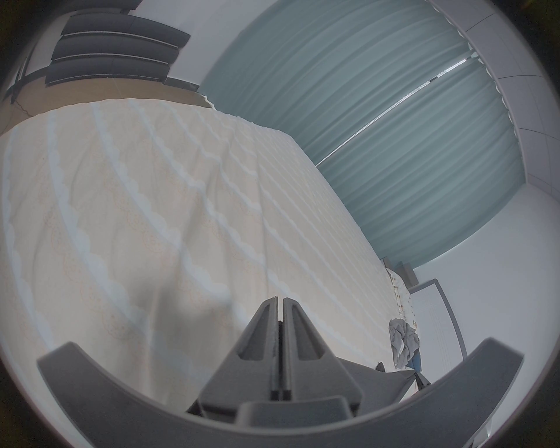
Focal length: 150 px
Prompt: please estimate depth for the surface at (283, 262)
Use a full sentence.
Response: The surface at (283, 262) is at a depth of 247 mm.

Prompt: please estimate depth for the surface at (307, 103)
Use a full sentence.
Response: The surface at (307, 103) is at a depth of 1161 mm.

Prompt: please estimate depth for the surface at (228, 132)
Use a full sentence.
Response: The surface at (228, 132) is at a depth of 345 mm.

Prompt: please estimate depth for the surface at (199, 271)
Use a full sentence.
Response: The surface at (199, 271) is at a depth of 143 mm.

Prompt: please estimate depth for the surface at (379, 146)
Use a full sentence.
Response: The surface at (379, 146) is at a depth of 1130 mm.

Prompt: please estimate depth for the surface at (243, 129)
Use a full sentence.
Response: The surface at (243, 129) is at a depth of 438 mm.

